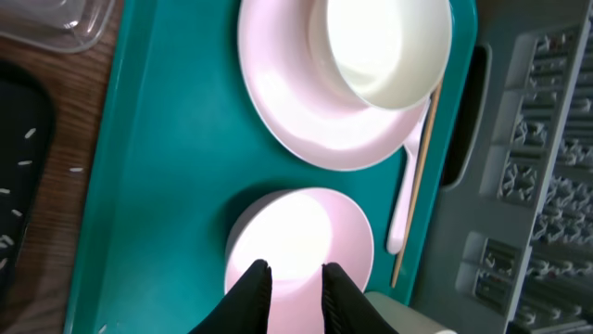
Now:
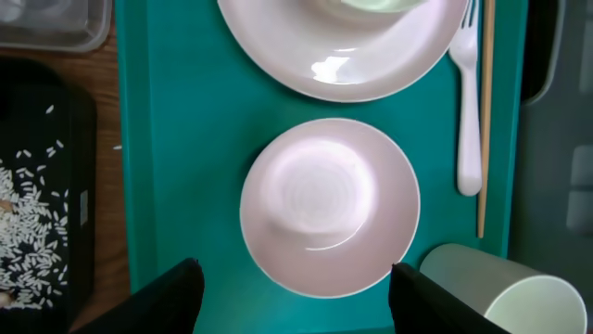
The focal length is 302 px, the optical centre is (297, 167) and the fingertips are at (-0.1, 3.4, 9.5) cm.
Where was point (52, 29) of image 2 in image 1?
[33, 20]
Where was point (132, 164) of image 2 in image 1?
[98, 192]
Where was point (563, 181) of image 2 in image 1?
[458, 253]
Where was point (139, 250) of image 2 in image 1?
[82, 288]
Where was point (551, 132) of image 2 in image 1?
[456, 215]
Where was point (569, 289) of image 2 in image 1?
out of view
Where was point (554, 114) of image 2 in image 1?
[460, 203]
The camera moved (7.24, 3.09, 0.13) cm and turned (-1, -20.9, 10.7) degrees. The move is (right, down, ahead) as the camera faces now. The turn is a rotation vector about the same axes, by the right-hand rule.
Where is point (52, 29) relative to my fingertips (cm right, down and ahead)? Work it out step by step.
Same point in image 1: (33, 20)
Lens distortion: small
With the camera's turn undone = (33, 20) rotated by (1, 20.9, -10.7) degrees = (167, 77)
Disparity in x = 167 - 52 = 115 px
Pixels from centre = 167 - 297 = -130 px
Depth = (focal length · move right - pixels from centre · move ahead) / disparity = (302 · 7.24 - (-130) · 0.13) / 115 = (2186.48 - (-16.9)) / 115 = 2203.38 / 115 = 19.2 cm
Right of the camera ≈ -15.8 cm
Down from the camera ≈ -8.9 cm
Offset = (right, down, depth) - fingertips = (-15.8, -8.9, 19.2) - (-0.1, 3.4, 9.5) = (-15.7, -12.3, 9.7) cm
Between the fingers? no
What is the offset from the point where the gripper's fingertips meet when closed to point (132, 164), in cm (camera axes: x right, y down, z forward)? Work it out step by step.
Same point in image 1: (98, 192)
Lens distortion: small
With the camera's turn undone = (98, 192) rotated by (1, 20.9, -10.7) degrees = (236, 205)
Disparity in x = 236 - 132 = 104 px
Pixels from centre = 236 - 297 = -61 px
Depth = (focal length · move right - pixels from centre · move ahead) / disparity = (302 · 7.24 - (-61) · 0.13) / 104 = (2186.48 - (-7.93)) / 104 = 2194.41 / 104 = 21.1 cm
Right of the camera = (x - centre x) · depth / focal length = (132 - 297) · 21.1 / 302 = -11.5 cm
Down from the camera = (y - centre y) · depth / focal length = (164 - 167) · 21.1 / 302 = -0.2 cm
Offset = (right, down, depth) - fingertips = (-11.5, -0.2, 21.1) - (-0.1, 3.4, 9.5) = (-11.4, -3.6, 11.6) cm
Between the fingers? no
